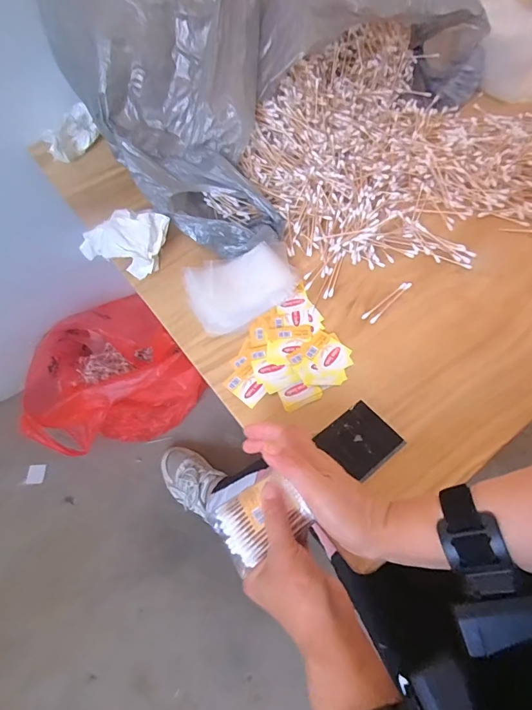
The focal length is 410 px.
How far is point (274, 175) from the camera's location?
1.799 feet

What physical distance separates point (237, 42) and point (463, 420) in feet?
1.721

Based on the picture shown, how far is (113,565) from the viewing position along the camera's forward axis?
840mm

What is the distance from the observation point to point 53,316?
106.3 cm

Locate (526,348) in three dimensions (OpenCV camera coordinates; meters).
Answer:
(0.276, -0.007, 0.429)

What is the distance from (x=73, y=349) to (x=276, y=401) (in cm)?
74.5

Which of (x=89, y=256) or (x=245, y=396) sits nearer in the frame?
(x=245, y=396)

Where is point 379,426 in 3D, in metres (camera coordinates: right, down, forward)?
(0.112, 0.071, 0.402)

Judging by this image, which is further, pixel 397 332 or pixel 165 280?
pixel 165 280

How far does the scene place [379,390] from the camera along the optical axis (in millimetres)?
419

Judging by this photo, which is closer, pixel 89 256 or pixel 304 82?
pixel 89 256

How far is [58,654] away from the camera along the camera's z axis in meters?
0.771

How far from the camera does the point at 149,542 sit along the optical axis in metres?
0.861

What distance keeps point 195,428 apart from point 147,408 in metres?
0.124

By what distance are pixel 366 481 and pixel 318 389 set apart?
101 millimetres

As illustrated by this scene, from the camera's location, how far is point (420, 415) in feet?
1.325

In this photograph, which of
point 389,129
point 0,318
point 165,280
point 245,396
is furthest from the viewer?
point 0,318

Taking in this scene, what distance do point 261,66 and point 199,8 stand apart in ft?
0.314

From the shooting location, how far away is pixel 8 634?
2.616 ft

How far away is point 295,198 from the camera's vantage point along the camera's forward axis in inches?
21.32

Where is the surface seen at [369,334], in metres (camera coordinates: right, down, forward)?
(0.115, -0.023, 0.451)

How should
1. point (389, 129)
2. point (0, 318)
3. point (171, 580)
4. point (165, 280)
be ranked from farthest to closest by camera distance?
point (0, 318)
point (171, 580)
point (389, 129)
point (165, 280)

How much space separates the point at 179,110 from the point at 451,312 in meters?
0.418
